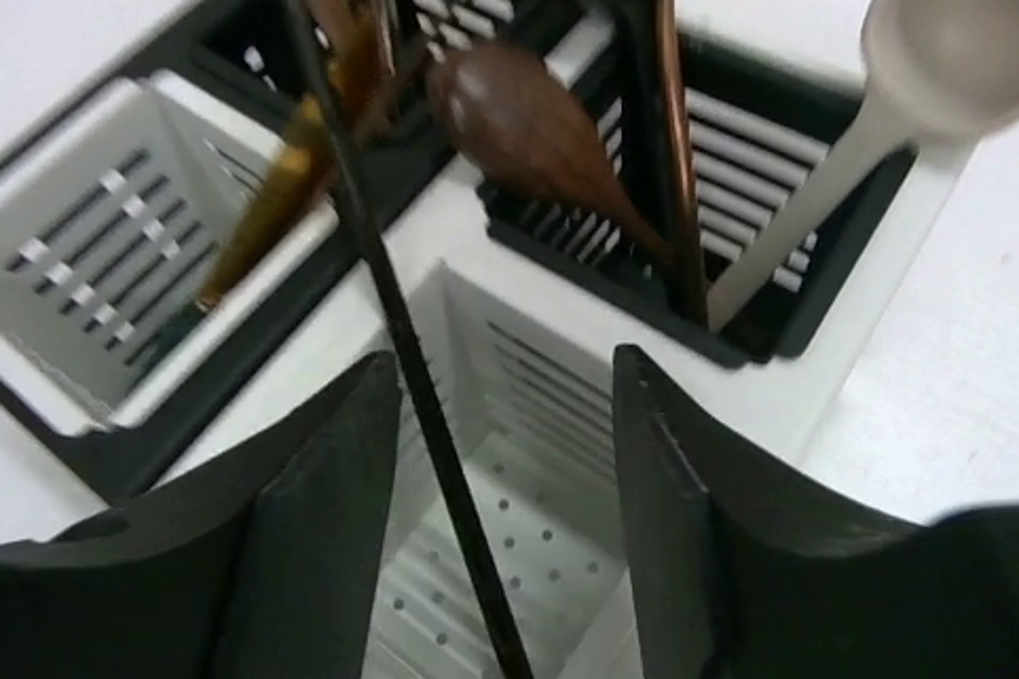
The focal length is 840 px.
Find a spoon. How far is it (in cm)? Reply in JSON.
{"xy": [514, 121], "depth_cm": 19.7}
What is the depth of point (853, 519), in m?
0.072
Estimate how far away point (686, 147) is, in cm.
23.1
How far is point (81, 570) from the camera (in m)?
0.048
